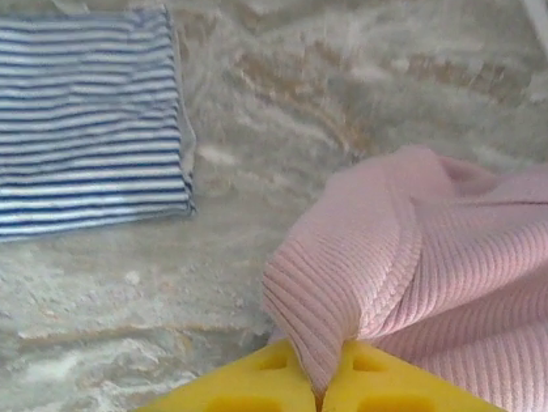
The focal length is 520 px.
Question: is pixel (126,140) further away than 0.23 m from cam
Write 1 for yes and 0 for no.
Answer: 1

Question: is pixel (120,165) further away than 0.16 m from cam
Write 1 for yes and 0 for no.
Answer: 1

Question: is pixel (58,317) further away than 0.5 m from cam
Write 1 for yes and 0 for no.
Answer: 0

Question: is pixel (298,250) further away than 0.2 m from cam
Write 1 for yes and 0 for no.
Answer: 0

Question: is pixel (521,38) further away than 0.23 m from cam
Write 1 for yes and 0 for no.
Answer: 1

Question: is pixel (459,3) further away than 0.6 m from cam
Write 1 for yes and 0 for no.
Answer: 0

